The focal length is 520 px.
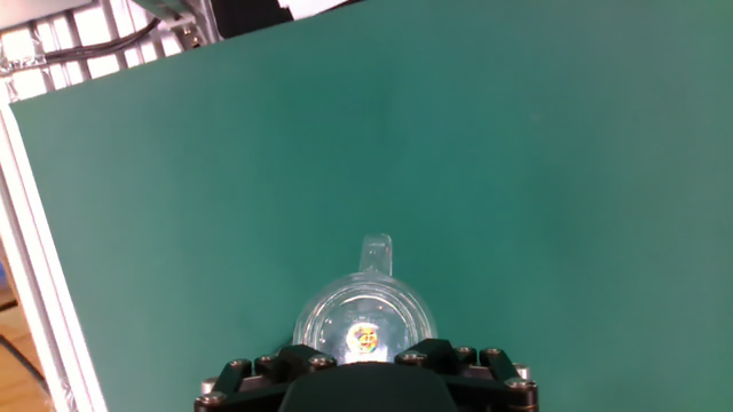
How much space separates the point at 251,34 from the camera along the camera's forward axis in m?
0.517

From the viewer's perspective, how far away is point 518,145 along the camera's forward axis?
0.515 meters

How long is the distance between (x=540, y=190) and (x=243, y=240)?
1.006 feet

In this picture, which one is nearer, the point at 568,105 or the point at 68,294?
the point at 568,105

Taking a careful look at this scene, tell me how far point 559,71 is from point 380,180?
0.669 ft

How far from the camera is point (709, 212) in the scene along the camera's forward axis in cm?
51.1

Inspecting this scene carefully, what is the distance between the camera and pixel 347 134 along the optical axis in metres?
0.522

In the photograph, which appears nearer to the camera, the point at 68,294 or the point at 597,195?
the point at 597,195

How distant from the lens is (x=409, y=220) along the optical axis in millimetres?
528

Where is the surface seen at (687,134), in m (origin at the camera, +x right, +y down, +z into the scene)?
(0.309, -0.077, 0.506)

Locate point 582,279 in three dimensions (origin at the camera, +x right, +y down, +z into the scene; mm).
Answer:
(214, 67, 525)

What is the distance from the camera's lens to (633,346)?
0.530 m

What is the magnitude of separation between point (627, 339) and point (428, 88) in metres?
0.325

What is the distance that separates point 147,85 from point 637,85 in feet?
1.594

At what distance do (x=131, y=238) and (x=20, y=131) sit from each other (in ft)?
0.527

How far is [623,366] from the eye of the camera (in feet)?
1.749

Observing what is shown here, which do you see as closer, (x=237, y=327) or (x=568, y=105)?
(x=568, y=105)

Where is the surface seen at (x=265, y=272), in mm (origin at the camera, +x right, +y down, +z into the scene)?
(-110, 62, 540)

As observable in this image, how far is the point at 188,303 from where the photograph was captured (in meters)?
0.546

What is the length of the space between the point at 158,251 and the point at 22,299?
0.531 ft

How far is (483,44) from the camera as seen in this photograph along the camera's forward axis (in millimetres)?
508
